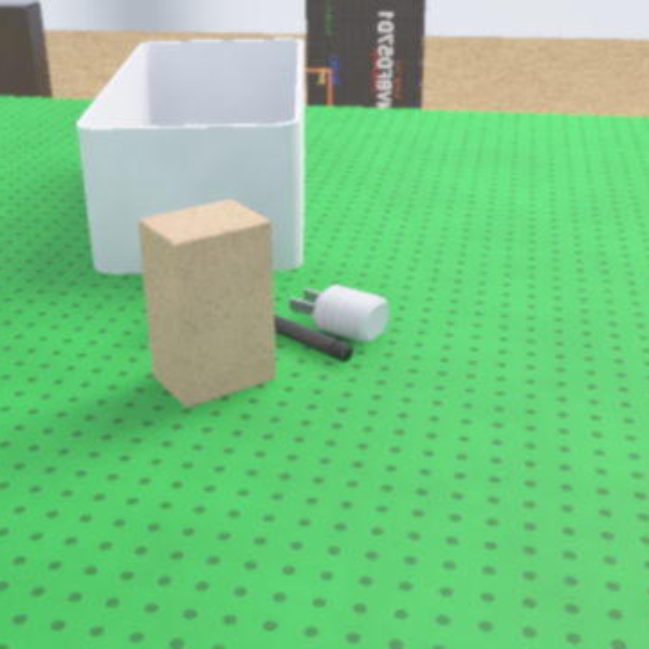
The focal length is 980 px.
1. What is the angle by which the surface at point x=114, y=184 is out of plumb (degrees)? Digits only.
0
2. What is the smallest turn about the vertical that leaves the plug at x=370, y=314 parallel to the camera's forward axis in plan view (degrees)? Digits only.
56
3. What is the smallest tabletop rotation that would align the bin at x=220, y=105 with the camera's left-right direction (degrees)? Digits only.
89
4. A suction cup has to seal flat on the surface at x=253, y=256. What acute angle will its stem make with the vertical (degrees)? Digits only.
90
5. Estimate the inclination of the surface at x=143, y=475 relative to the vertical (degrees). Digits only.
90
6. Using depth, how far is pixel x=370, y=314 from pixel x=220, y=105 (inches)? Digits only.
14
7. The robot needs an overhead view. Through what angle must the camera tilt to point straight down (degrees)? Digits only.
64
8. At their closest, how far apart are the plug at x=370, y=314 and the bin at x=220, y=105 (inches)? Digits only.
2
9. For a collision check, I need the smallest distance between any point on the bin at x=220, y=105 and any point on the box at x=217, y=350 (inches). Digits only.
4
